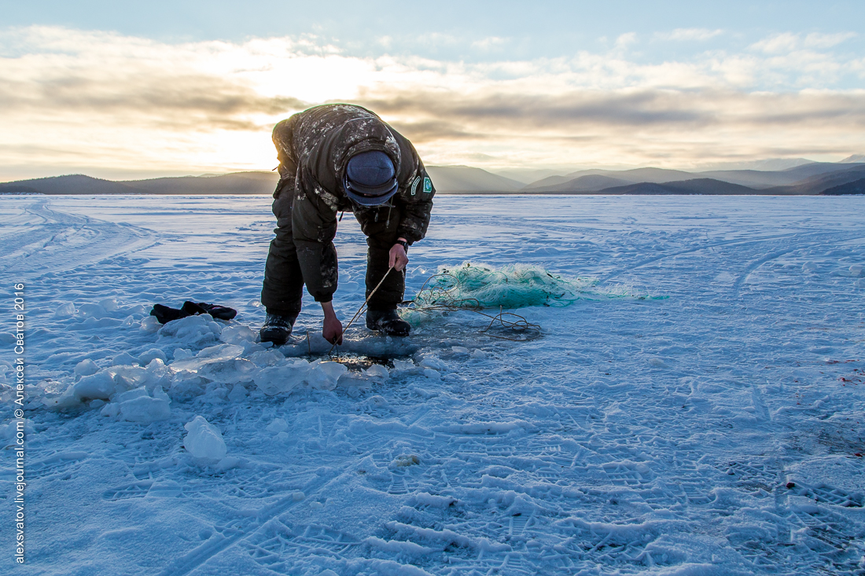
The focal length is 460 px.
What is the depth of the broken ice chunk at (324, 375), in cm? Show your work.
Edge pixels: (310, 371), (346, 371)
Physical size ≈ 18.3 cm
Apparent size = 346 - 310 = 36 px
Depth = focal length · physical size / apparent size = 460 · 18.3 / 36 = 233.8 cm
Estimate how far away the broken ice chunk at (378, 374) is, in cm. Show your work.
Edge pixels: (365, 373), (389, 373)
Physical size ≈ 12.4 cm
Apparent size = 389 - 365 = 24 px
Depth = focal length · physical size / apparent size = 460 · 12.4 / 24 = 237.7 cm
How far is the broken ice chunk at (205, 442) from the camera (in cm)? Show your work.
Edge pixels: (201, 415), (201, 458)
Physical size ≈ 15.7 cm
Apparent size = 458 - 415 = 43 px
Depth = focal length · physical size / apparent size = 460 · 15.7 / 43 = 168.0 cm
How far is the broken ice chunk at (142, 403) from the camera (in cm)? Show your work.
Edge pixels: (118, 403), (169, 403)
Physical size ≈ 21.5 cm
Apparent size = 169 - 118 = 51 px
Depth = focal length · physical size / apparent size = 460 · 21.5 / 51 = 193.9 cm
